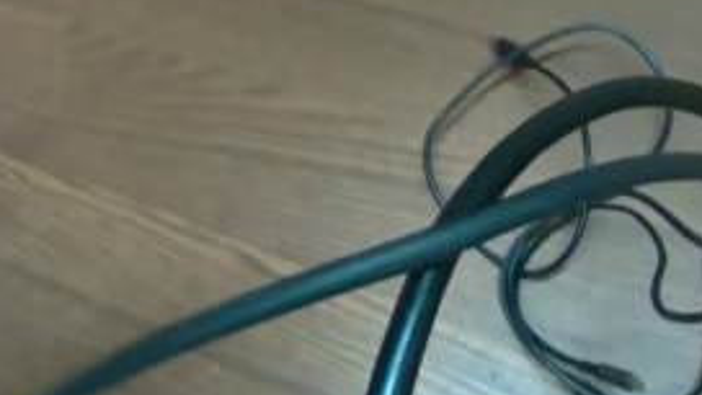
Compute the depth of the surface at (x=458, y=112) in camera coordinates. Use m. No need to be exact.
Approx. 0.60 metres
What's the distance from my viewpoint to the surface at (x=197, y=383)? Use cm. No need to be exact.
Approx. 55 centimetres
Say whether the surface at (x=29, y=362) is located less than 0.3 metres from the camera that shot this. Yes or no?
No
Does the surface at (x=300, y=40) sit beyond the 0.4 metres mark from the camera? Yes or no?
Yes
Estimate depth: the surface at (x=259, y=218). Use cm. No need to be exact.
Approx. 59 centimetres
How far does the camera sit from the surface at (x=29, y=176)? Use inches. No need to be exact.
Approx. 25 inches
